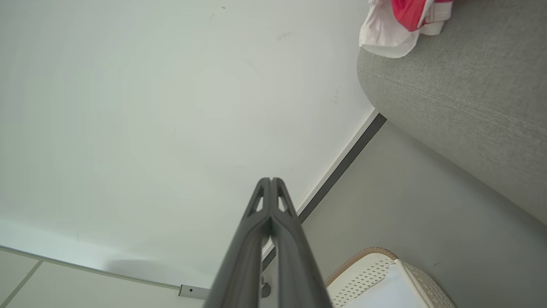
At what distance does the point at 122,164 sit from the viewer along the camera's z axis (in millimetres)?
695

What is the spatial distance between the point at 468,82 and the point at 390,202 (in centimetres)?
47.1

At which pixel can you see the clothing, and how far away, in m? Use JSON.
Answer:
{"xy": [406, 19], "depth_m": 0.175}

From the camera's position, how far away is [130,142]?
25.92 inches

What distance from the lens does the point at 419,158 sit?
0.547m

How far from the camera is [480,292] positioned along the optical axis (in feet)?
1.129

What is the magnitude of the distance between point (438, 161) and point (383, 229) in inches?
8.83

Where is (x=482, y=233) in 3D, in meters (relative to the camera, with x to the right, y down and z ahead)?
(0.401, 0.121, 0.374)

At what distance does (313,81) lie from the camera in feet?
1.985

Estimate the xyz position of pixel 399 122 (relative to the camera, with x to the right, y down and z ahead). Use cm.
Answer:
(20.2, -7.7, 32.5)

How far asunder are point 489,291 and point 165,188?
891mm

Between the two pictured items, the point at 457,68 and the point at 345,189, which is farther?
the point at 345,189

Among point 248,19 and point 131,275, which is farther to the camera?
point 131,275

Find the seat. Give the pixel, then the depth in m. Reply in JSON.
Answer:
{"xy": [470, 98], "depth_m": 0.175}

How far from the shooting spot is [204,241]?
36.11 inches

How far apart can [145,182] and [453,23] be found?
2.806ft

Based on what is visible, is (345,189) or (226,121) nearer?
(226,121)

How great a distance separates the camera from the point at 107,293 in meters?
0.770

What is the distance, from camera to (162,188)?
0.758 m
